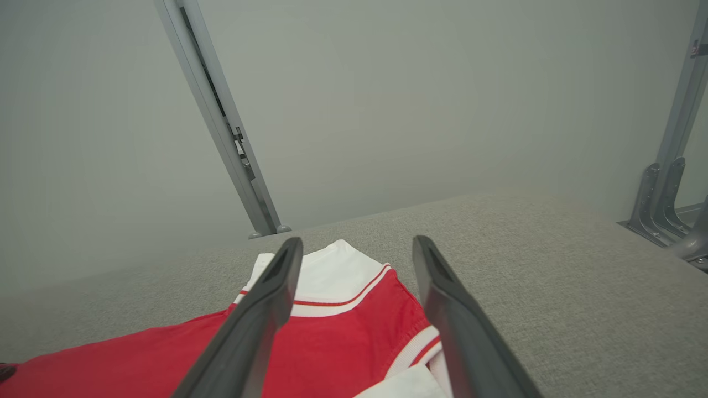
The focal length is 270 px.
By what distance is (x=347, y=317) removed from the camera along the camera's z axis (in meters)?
0.223

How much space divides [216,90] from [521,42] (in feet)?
2.021

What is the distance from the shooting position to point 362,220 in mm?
391

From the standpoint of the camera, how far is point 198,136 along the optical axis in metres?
0.595

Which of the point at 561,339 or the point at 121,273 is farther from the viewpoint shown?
the point at 121,273

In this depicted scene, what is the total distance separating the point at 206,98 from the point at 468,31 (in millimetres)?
539

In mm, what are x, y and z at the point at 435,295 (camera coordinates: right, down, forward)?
(24, 22, 81)

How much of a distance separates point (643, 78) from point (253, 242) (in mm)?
828

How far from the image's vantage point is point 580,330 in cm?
18.8

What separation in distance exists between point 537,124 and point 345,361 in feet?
2.117

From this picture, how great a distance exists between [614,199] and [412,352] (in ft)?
2.635

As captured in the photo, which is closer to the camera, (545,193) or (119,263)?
(545,193)

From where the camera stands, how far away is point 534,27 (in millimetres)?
499

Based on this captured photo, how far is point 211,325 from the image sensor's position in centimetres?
24.2

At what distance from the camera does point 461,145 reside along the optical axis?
0.611 metres

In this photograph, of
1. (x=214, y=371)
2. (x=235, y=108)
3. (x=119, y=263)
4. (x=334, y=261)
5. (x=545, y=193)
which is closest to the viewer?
(x=214, y=371)

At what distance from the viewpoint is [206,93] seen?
56.1 centimetres

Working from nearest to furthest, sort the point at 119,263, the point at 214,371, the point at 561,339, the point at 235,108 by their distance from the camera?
the point at 214,371 → the point at 561,339 → the point at 235,108 → the point at 119,263

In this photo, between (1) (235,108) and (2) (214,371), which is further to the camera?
(1) (235,108)

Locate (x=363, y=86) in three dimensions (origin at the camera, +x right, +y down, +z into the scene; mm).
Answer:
(22, -276, 557)

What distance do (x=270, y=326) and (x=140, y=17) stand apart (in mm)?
692

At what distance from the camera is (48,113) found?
55.6cm

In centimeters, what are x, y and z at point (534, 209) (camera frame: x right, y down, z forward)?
(22.5, -1.4, 33.6)
